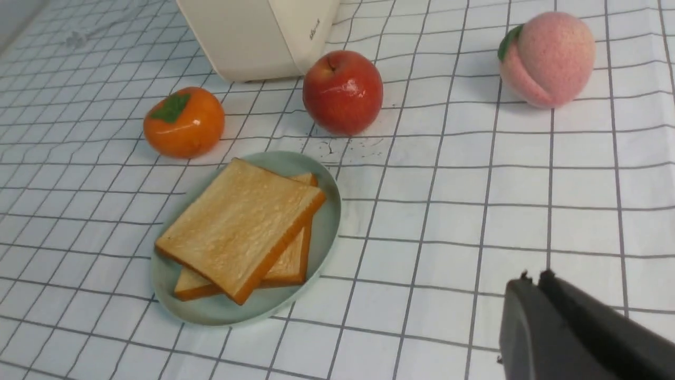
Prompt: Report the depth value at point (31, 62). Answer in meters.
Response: approx. 0.889 meters

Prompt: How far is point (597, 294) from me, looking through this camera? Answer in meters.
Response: approx. 0.325 meters

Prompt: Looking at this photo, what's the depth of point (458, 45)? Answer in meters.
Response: approx. 0.529 meters

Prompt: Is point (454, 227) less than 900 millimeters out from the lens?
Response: yes

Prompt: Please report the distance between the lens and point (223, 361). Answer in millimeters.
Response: approx. 382 millimeters

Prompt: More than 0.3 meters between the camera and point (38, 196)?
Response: yes

